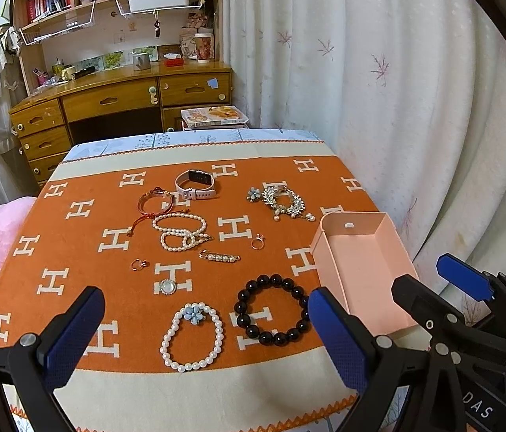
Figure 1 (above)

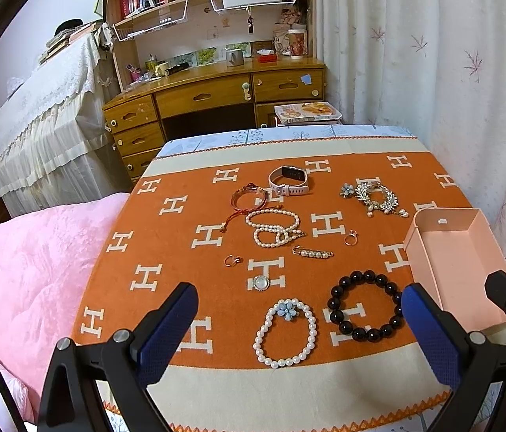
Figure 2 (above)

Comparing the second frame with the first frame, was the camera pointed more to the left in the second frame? yes
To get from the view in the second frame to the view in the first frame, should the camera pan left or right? right
